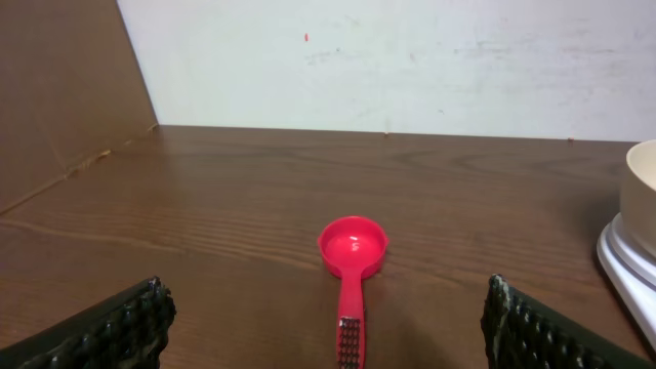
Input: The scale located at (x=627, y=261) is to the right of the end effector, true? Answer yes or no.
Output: yes
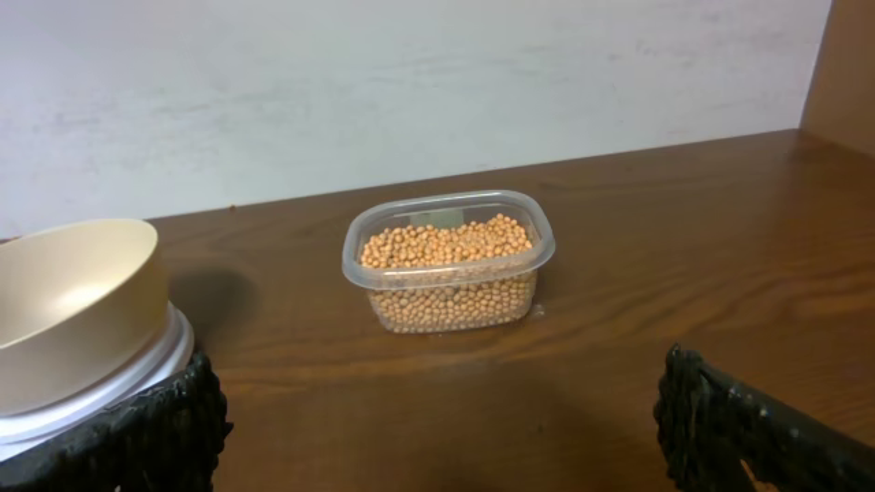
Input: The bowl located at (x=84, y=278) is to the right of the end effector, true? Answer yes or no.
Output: no
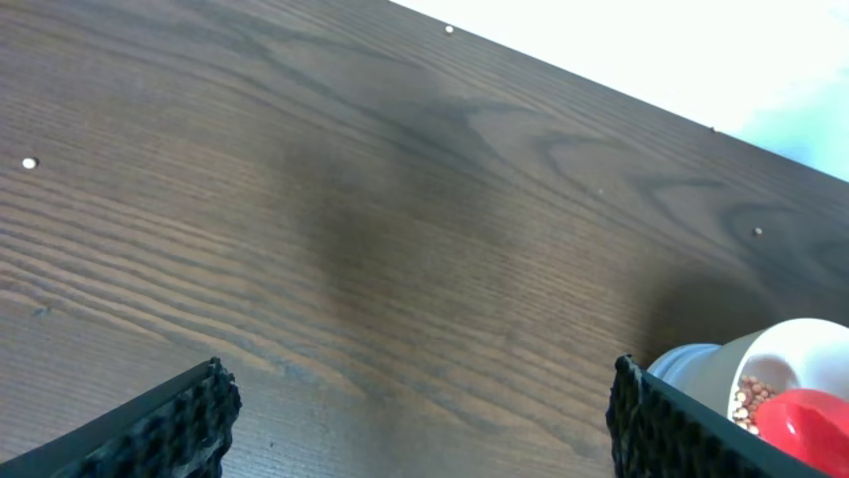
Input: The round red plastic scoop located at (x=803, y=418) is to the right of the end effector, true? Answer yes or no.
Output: yes
